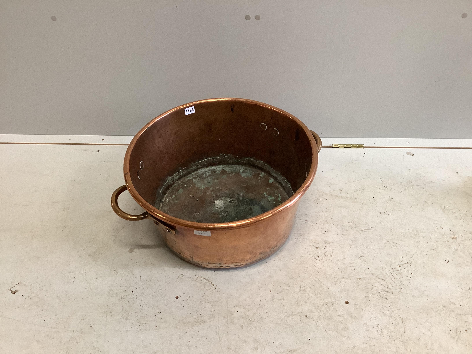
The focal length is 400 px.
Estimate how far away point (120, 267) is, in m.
0.756
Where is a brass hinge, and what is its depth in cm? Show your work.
Location: (348, 146)
Opposite edges: (331, 145), (363, 146)
Size in pixels = sqrt((363 - 331)**2 + (146 - 145)**2) = 32 px
Physical size ~ 7.8 cm
Distance from the camera = focal length * physical size / size in pixels = 400 * 7.8 / 32 = 97.5 cm
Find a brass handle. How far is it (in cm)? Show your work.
Location: (121, 211)
Opposite edges: (112, 194), (137, 220)
Size in pixels = sqrt((137 - 112)**2 + (220 - 194)**2) = 36 px
Physical size ~ 6.3 cm
Distance from the camera = focal length * physical size / size in pixels = 400 * 6.3 / 36 = 70.0 cm
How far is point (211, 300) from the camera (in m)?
0.709
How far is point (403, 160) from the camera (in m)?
0.936
